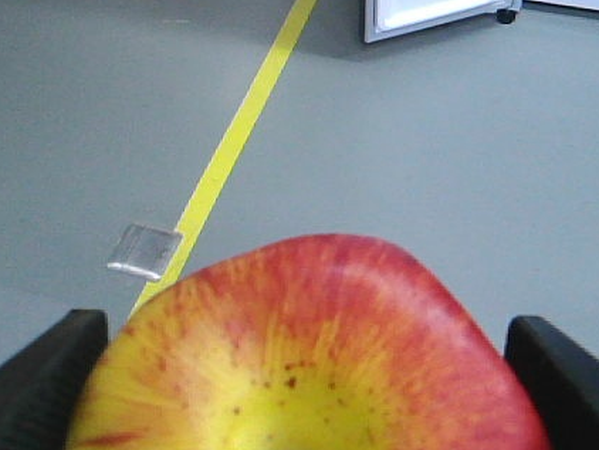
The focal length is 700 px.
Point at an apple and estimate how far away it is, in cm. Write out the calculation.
Position in the image: (304, 399)
Opposite edges: (83, 393), (525, 393)
Size in the image = 525 − 83 = 442 px
Physical size ≈ 6.4 cm
Distance = focal length × physical size ÷ size in the image = 700 × 6.4 ÷ 442 = 10.1 cm
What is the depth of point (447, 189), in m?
1.453
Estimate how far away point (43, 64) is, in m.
1.781
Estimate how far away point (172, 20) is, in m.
1.857
